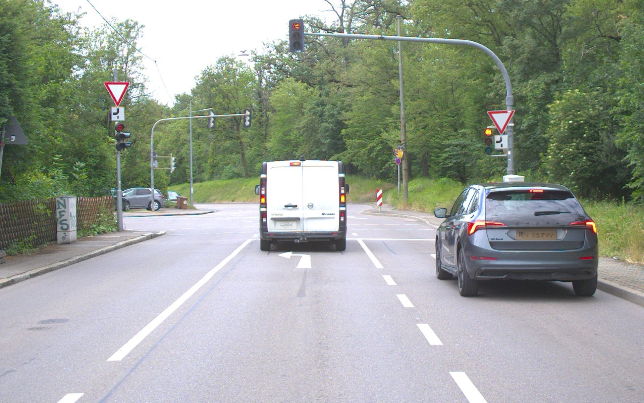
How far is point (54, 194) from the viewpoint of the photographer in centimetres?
2757

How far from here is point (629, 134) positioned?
124 feet

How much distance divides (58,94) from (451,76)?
36.8 m

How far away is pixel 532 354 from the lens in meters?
10.5

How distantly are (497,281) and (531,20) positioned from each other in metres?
30.1

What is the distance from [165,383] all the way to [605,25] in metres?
34.1

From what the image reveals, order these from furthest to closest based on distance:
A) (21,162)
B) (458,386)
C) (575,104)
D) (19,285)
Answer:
(575,104) > (21,162) > (19,285) > (458,386)

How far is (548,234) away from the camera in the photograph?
1365cm

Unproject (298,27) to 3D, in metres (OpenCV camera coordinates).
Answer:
(-0.64, -5.14, 35.00)

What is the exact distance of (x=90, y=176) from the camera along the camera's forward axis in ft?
115

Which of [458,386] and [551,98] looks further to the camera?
[551,98]

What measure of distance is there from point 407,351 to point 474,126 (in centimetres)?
5158

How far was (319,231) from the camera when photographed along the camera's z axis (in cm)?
2407

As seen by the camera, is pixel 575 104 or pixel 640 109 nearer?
pixel 640 109

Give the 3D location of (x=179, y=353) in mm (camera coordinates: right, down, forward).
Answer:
(-1246, 1376, 10237)

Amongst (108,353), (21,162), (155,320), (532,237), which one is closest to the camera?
(108,353)

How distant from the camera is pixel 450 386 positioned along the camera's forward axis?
28.6ft

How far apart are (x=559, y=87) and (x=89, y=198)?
18.1m

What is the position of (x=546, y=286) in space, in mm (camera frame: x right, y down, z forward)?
(2712, 1055, 13758)

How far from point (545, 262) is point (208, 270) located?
26.1 feet

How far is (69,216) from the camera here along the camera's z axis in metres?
27.2

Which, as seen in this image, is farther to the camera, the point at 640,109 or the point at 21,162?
the point at 640,109

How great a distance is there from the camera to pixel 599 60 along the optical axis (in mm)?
44575
